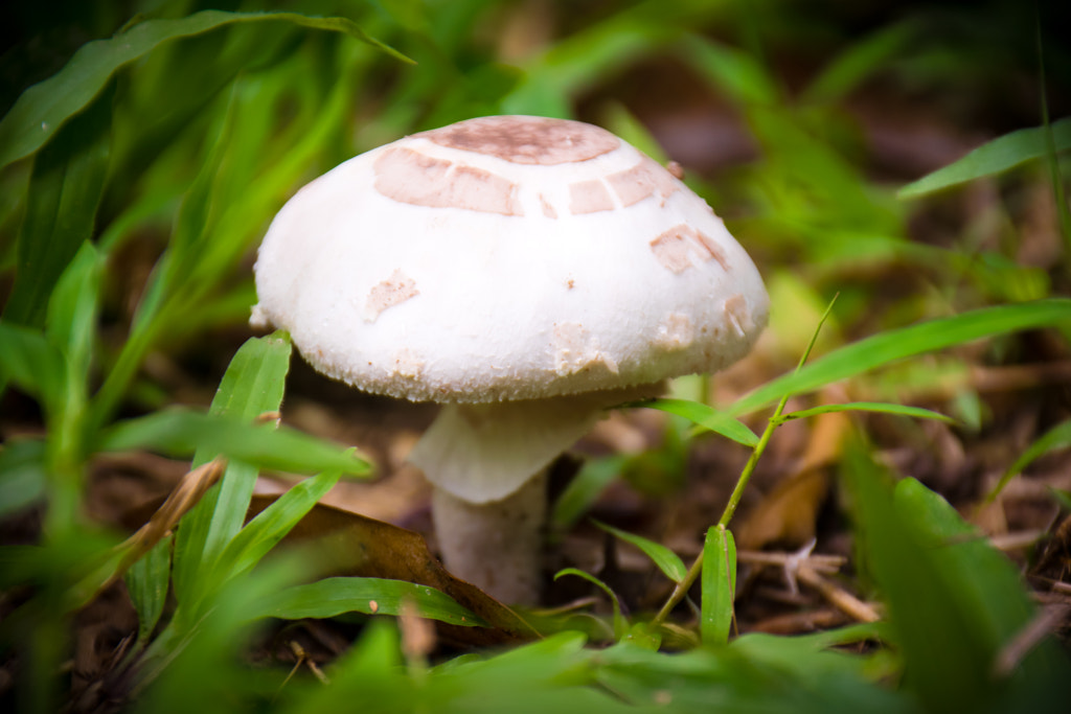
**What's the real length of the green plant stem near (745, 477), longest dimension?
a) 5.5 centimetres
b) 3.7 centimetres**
a)

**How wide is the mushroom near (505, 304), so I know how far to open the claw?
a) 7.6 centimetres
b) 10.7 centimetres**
a)

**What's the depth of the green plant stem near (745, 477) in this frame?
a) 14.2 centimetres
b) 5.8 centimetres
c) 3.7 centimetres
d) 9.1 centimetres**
a)

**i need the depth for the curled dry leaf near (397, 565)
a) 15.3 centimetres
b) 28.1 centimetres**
a)

